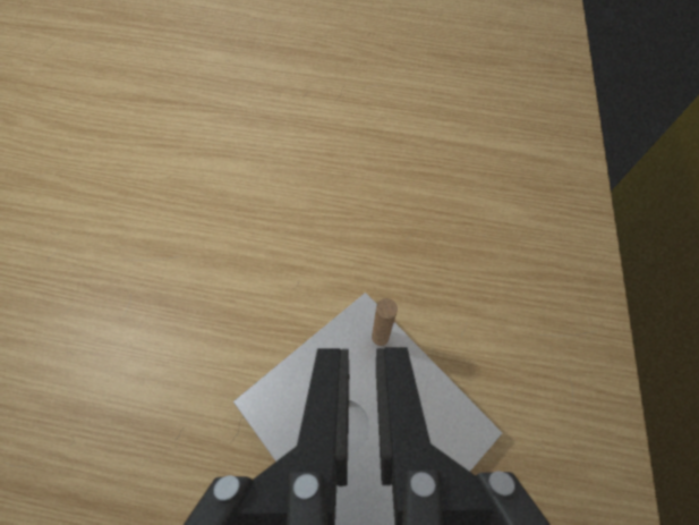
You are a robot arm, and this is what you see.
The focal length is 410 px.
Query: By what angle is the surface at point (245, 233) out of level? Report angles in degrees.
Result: 0°
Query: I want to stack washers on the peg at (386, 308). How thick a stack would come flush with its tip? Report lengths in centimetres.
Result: 5 centimetres
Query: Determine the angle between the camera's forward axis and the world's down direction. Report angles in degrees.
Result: 28°
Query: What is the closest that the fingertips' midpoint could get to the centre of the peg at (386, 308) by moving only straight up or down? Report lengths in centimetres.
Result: 5 centimetres
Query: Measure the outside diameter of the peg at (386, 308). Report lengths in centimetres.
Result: 1 centimetre
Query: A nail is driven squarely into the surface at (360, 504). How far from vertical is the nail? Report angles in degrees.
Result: 0°
